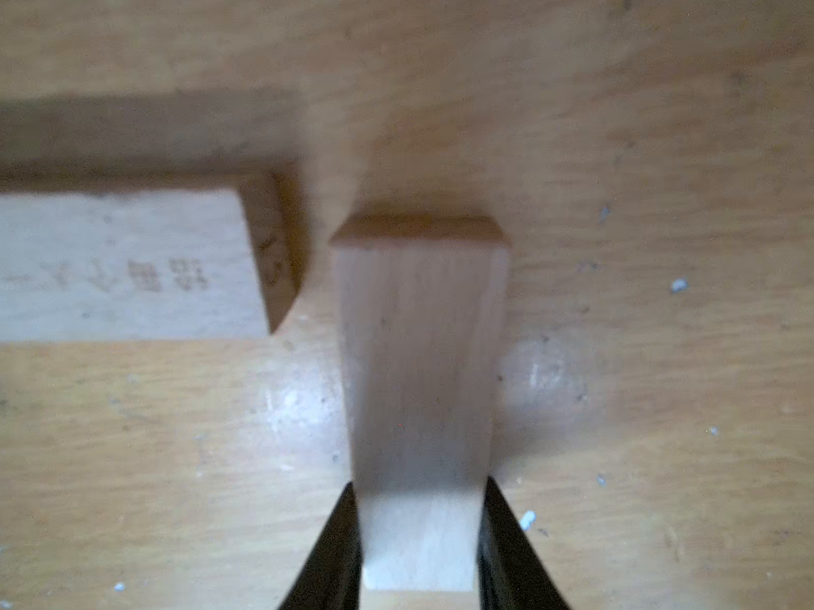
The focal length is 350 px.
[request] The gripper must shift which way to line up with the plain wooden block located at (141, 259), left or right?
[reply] left
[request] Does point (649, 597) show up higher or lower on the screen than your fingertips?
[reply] lower
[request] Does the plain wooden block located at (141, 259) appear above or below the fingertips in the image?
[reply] above
